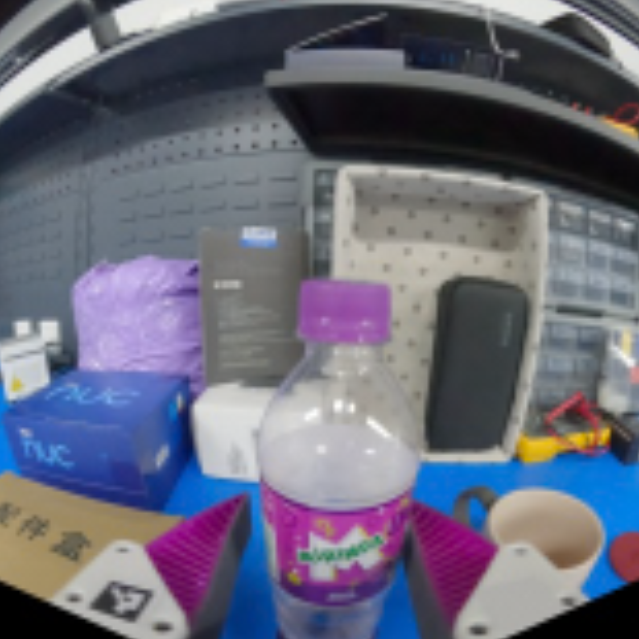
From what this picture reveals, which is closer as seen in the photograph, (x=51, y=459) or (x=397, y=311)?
(x=51, y=459)

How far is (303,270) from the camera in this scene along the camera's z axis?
1.482 ft

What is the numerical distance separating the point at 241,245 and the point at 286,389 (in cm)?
33.6

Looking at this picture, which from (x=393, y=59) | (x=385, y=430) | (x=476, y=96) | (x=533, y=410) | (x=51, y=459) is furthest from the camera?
(x=533, y=410)

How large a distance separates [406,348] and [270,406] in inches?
14.67

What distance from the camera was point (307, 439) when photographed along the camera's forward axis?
4.00 inches

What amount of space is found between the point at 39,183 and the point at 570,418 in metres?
1.270

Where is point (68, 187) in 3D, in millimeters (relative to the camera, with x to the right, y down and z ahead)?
(-616, -347, 682)

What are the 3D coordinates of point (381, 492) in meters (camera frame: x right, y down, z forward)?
(0.019, 0.053, 0.101)

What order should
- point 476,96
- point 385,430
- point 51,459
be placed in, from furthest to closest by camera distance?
point 476,96 → point 51,459 → point 385,430

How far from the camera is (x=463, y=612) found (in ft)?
0.202

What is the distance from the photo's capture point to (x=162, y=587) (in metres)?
0.069

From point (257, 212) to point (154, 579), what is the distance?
2.079 ft

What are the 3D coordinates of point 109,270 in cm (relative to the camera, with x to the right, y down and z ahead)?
(-30.7, -8.0, 46.3)

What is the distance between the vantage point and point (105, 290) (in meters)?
0.435

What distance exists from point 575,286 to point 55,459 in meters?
0.706

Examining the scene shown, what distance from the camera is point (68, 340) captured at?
741mm

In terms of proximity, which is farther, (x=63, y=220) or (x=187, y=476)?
(x=63, y=220)

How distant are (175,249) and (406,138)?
47.9 centimetres

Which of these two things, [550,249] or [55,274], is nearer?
[550,249]

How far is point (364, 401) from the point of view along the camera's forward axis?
106 mm

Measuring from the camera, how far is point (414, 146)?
1.888 ft

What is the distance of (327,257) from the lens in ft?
1.661
